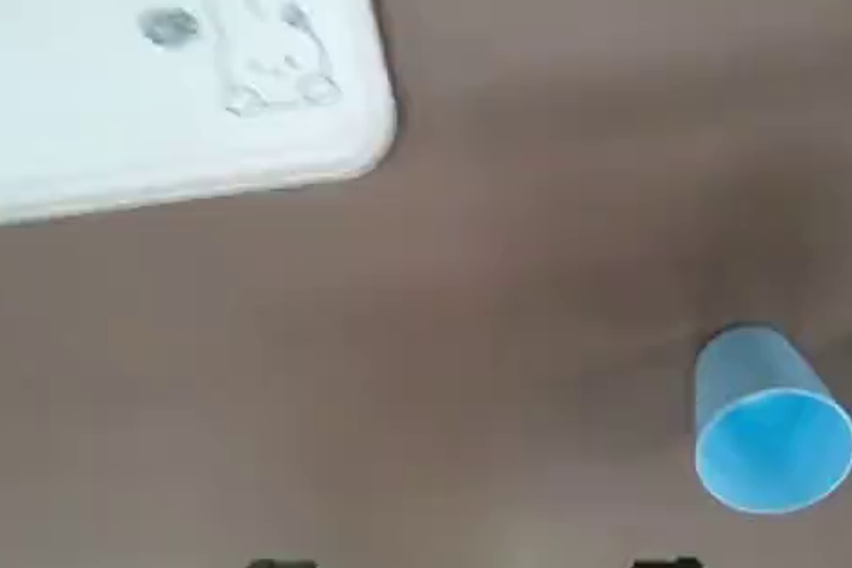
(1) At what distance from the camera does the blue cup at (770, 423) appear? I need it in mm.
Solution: Roughly 404 millimeters from the viewpoint.
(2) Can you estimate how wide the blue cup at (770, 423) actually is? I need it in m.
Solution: Around 0.073 meters, I'd say.
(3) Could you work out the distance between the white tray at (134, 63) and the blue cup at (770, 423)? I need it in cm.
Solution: My estimate is 38.5 centimeters.
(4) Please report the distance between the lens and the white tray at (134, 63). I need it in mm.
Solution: 350 millimeters, roughly.
